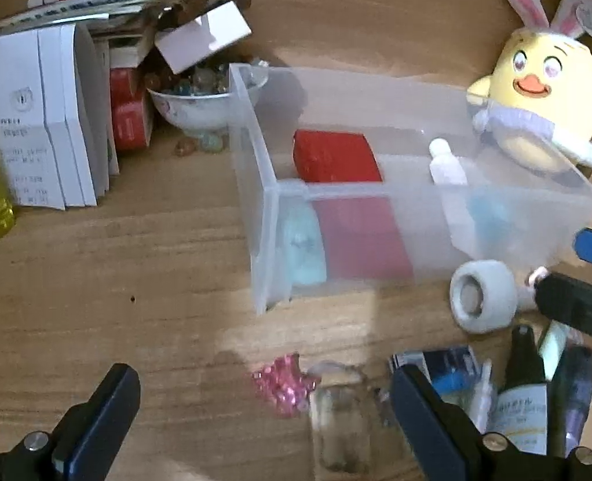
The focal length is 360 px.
<question>the camera and the spot at (558, 282) more than 7 centimeters apart? True or false?</question>
<answer>True.</answer>
<question>the camera and the spot at (414, 298) more than 8 centimeters apart? True or false?</question>
<answer>True.</answer>
<question>the camera and the spot at (332, 432) more than 20 centimeters apart? True or false?</question>
<answer>False.</answer>
<question>the camera and the spot at (53, 112) more than 6.9 centimeters apart? True or false?</question>
<answer>True.</answer>
<question>the camera and the spot at (196, 334) more than 40 centimeters apart? True or false?</question>
<answer>False.</answer>
